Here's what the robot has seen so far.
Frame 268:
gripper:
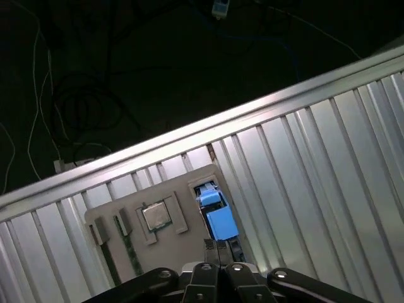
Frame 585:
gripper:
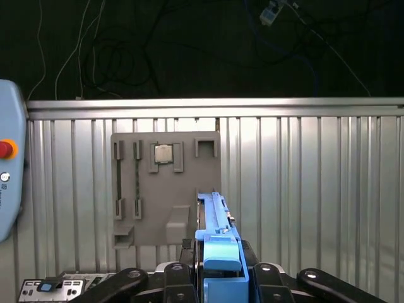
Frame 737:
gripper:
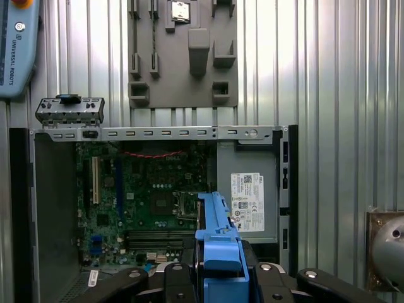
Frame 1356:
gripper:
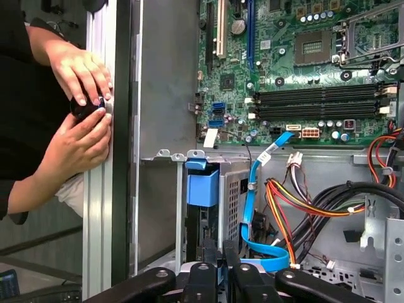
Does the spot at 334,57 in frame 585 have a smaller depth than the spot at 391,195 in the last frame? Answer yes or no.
no
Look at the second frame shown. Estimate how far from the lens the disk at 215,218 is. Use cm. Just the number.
17.9
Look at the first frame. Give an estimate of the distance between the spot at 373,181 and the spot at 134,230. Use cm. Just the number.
36.6
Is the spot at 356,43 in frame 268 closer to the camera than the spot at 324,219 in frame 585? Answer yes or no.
no
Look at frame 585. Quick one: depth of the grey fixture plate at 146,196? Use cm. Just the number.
47.7
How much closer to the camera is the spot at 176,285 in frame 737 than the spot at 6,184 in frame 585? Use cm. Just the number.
35.0
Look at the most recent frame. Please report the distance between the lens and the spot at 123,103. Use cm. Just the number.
23.2
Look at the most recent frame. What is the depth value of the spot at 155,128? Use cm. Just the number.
29.7
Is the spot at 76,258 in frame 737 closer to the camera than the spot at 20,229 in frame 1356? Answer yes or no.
yes
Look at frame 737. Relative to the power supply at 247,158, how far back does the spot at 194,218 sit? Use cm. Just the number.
13.7
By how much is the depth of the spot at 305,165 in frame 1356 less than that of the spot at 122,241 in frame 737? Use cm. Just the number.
15.0
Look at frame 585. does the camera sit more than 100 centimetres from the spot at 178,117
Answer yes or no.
no
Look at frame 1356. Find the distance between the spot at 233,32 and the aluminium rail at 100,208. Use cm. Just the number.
39.8
